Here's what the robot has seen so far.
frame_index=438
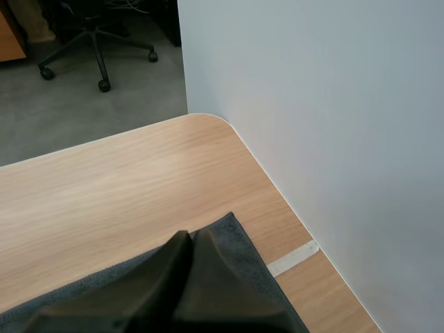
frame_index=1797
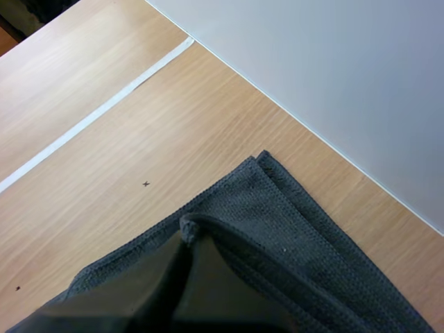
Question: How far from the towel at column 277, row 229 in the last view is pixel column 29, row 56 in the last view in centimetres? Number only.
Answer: 38.5

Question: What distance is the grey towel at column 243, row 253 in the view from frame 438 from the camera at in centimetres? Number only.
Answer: 23.9

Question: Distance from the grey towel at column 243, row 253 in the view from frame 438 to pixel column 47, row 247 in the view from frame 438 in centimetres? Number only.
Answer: 17.3

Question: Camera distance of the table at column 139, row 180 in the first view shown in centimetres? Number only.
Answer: 28.4

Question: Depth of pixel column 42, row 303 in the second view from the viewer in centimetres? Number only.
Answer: 18.7

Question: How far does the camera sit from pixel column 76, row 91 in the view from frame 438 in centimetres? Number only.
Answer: 144.5

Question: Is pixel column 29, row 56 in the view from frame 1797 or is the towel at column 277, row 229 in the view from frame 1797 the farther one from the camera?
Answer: pixel column 29, row 56 in the view from frame 1797

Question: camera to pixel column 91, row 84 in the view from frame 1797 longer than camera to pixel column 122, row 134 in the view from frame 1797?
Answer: yep

